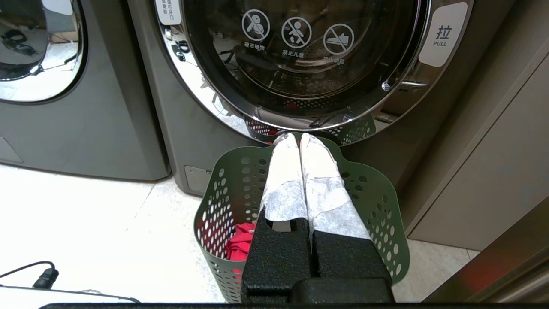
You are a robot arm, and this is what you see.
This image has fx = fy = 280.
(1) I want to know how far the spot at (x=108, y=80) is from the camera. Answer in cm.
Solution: approx. 66.2 cm
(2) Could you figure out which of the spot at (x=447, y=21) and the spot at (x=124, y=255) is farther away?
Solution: the spot at (x=124, y=255)
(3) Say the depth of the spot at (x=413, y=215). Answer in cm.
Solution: approx. 77.4 cm
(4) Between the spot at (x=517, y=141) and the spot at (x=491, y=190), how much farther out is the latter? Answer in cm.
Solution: approx. 9.5 cm
